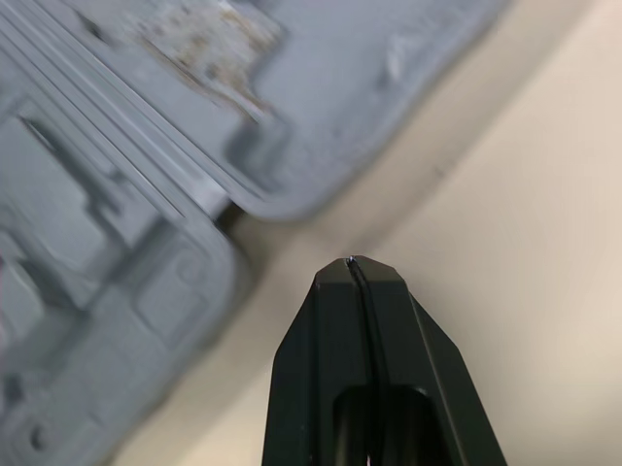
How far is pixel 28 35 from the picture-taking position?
0.453ft

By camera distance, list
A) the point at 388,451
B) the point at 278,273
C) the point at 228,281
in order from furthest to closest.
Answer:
the point at 278,273
the point at 228,281
the point at 388,451

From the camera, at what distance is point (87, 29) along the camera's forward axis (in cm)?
13.6

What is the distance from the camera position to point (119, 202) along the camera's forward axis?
0.114 metres

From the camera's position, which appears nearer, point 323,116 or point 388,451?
point 388,451

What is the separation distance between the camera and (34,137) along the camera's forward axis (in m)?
0.125

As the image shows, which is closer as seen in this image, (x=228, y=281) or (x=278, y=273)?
(x=228, y=281)

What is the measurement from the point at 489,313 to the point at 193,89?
0.110m

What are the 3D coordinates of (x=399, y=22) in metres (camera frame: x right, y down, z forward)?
(0.026, -0.064, 0.115)

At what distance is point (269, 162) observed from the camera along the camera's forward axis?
109mm

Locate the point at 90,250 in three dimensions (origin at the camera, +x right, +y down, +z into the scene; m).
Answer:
(-0.066, 0.006, 0.112)

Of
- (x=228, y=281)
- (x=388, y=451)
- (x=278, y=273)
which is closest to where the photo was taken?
(x=388, y=451)

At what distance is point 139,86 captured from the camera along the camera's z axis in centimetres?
12.2

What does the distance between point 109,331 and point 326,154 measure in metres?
0.082

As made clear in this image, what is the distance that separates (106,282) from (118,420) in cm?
3.9

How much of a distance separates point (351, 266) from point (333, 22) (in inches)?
3.15

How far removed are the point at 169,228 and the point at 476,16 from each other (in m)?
0.101

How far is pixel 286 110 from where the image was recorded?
11.5 cm

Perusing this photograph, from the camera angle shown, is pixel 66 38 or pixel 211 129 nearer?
pixel 211 129

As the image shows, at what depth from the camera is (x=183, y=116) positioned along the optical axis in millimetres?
116

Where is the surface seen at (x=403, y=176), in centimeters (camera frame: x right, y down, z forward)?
(2.7, -1.7, 11.3)

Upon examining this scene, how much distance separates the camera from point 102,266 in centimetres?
11.3

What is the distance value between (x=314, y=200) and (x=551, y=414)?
7.9cm
